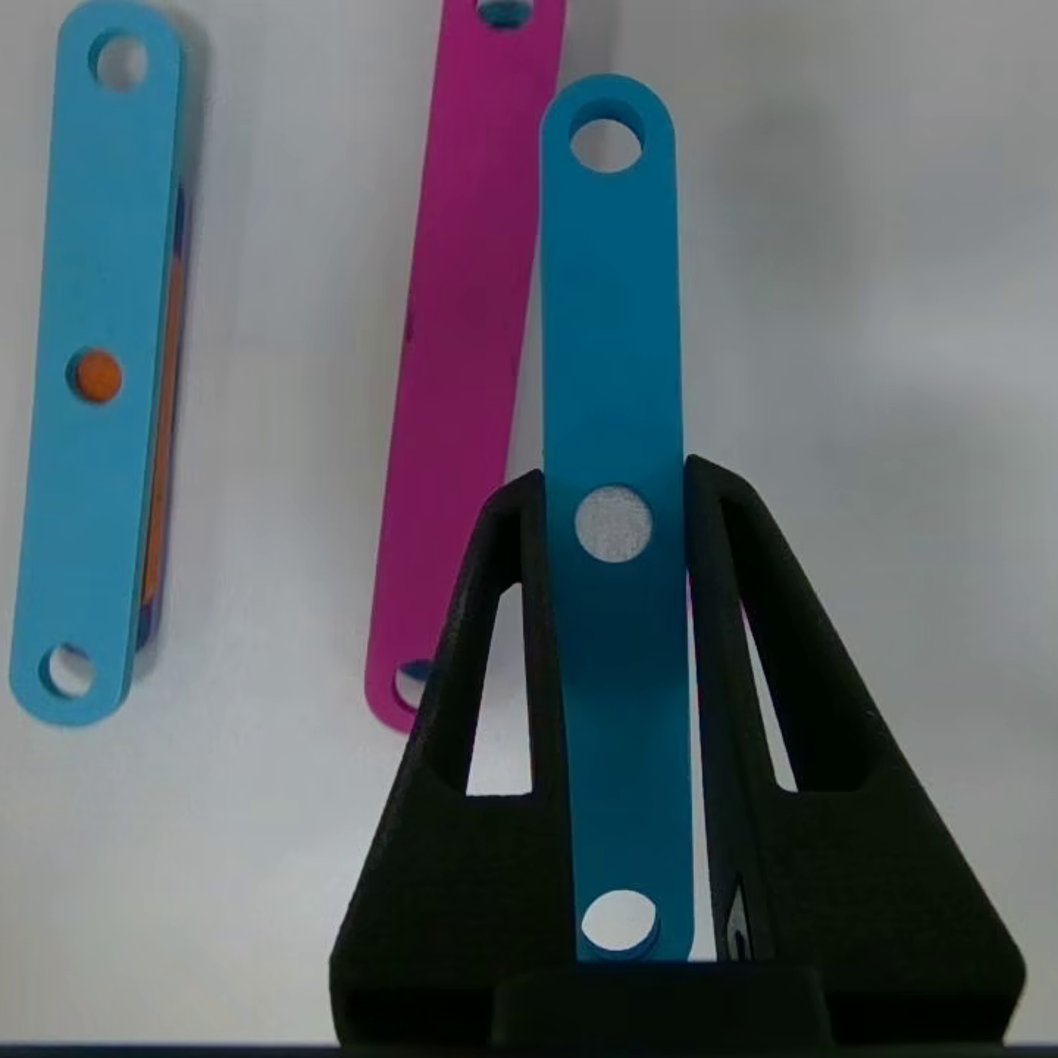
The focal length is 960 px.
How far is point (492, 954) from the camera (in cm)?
7.3
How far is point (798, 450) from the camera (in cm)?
16.9
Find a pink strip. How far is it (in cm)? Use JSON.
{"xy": [460, 369], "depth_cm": 15.7}
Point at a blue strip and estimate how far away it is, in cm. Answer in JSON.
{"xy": [613, 369], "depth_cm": 12.7}
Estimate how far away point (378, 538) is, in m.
0.161
